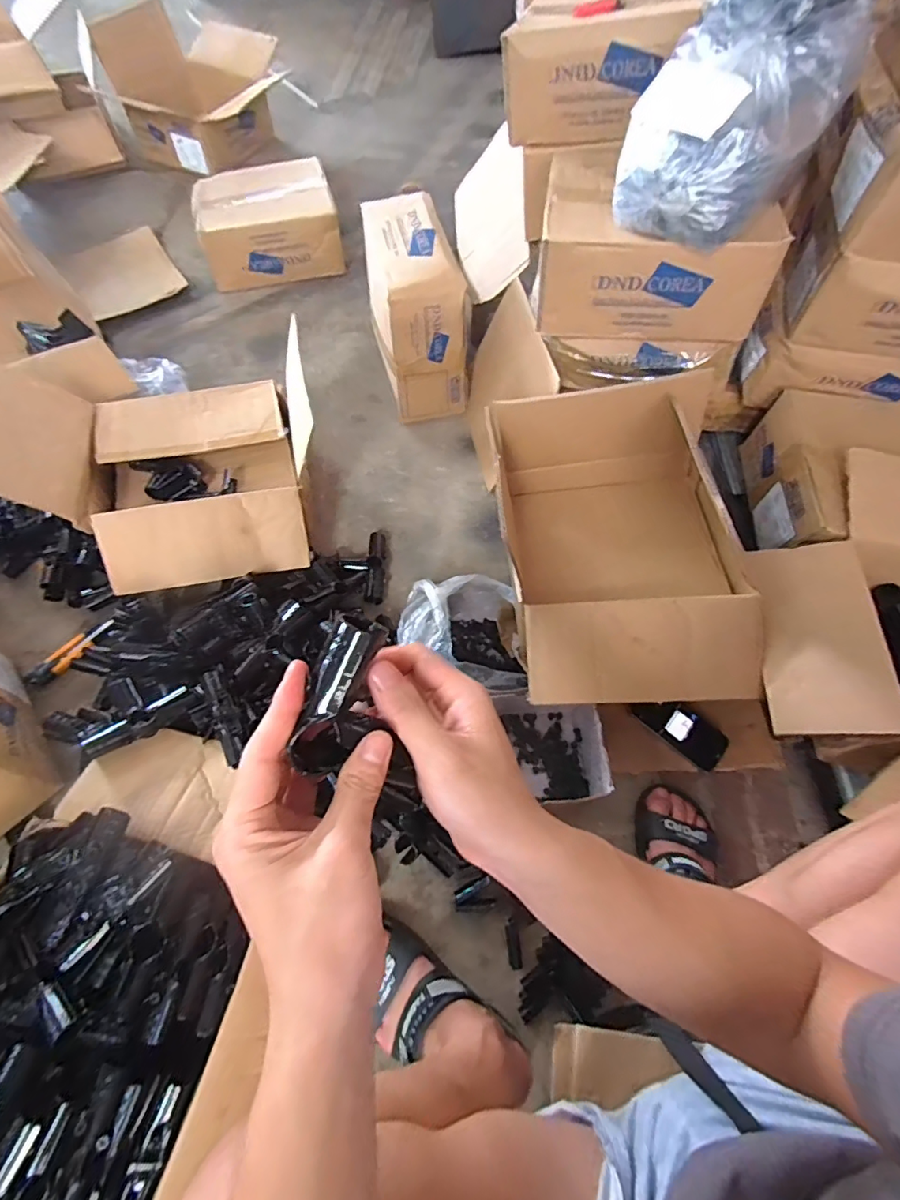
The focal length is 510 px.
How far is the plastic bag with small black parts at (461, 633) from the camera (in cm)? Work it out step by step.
Opposite edges: (414, 584), (525, 690)
True span ≈ 23.7 cm
Apparent span = √((525 - 414)² + (690 - 584)²) = 153 px
Depth = focal length · true span / apparent span = 510 · 23.7 / 153 = 79.0 cm
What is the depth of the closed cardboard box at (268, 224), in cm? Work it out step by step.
Opposite edges: (197, 238), (338, 214)
True span ≈ 36.1 cm
Apparent span = √((338 - 197)² + (238 - 214)²) = 143 px
Depth = focal length · true span / apparent span = 510 · 36.1 / 143 = 128.7 cm
